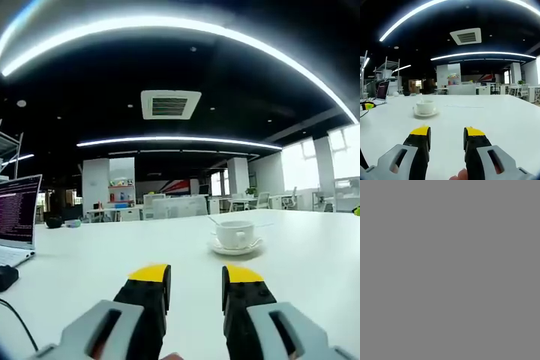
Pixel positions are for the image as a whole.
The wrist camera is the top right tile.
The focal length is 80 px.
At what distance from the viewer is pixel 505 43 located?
219.8 cm

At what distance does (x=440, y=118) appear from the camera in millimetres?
360

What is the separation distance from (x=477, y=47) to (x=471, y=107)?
3.365 meters

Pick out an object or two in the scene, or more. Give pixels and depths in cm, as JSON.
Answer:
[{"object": "cup", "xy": [425, 107], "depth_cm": 36.1}, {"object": "laptop", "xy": [382, 91], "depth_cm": 69.4}, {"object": "table", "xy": [505, 120], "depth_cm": 26.5}]

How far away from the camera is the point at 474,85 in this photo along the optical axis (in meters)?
1.205

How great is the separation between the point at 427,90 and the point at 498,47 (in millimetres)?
5084

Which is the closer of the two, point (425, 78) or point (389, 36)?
point (389, 36)

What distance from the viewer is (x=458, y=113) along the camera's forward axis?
1.376ft

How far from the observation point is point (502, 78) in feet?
16.007

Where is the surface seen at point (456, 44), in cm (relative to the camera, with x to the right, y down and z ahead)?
(28.5, -188.7, 286.3)

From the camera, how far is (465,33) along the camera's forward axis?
1904 mm

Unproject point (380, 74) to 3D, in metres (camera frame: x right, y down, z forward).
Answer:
(-2.898, -0.645, 2.292)

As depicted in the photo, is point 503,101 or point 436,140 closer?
point 436,140

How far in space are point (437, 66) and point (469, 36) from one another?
3.898 m

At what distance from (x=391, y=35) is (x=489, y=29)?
10.368ft

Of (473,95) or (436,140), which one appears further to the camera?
(473,95)

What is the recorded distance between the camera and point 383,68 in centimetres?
216.8

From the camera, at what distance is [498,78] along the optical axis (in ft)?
16.150
